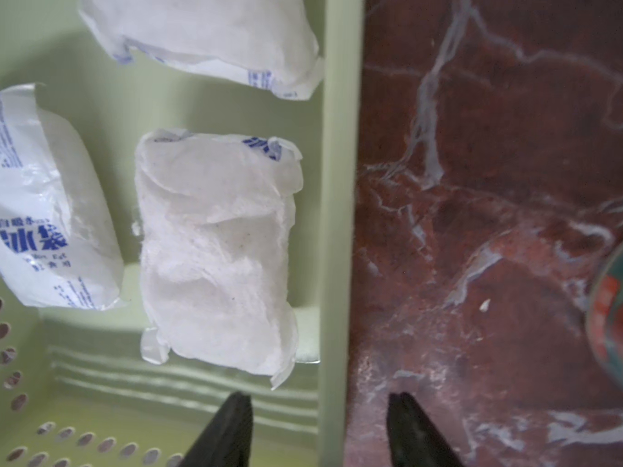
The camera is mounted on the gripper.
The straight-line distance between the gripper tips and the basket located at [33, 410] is 20.1 cm.
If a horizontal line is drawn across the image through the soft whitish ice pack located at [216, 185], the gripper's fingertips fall below it.
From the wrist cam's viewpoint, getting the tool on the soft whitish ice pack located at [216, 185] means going up.
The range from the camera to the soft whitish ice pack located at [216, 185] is 11.0 cm.
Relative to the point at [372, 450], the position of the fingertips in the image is higher.
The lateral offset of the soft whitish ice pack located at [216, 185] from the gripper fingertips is 3.7 cm to the left.
